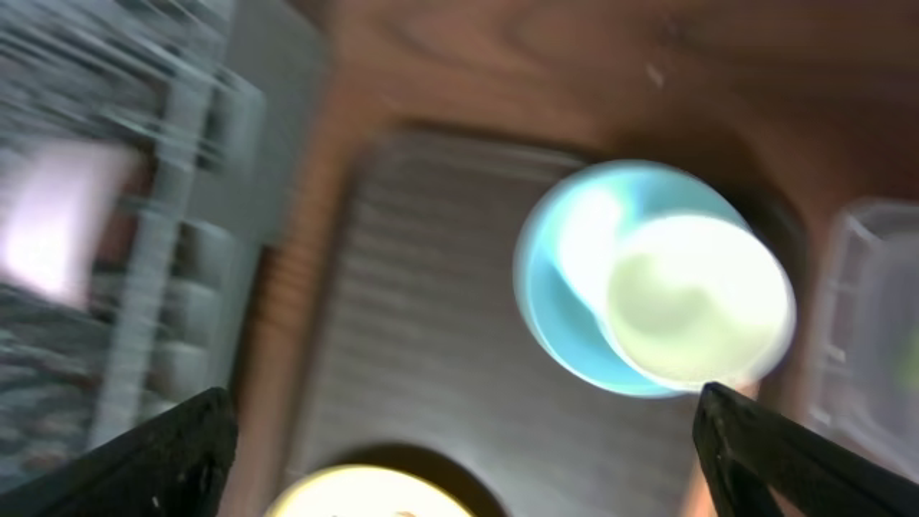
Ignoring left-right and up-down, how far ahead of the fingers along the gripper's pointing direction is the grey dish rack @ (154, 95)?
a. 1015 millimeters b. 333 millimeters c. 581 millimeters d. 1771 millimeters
b.

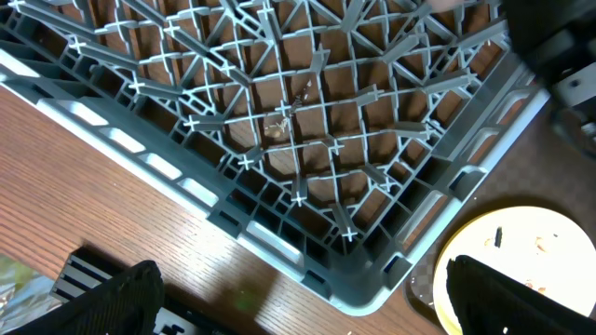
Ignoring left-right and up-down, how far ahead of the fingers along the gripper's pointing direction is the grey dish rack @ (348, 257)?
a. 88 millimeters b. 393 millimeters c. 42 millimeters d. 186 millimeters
d.

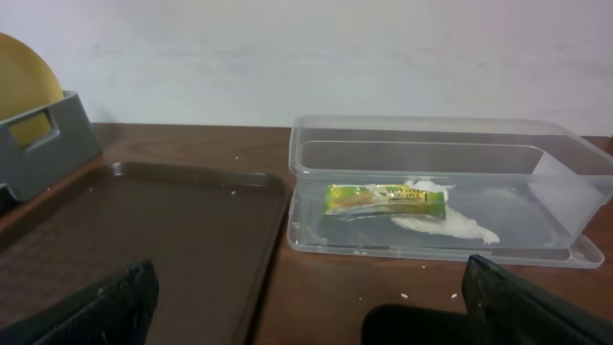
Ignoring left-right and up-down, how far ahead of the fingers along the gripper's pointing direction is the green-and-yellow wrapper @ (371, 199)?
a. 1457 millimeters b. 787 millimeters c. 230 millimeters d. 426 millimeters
c.

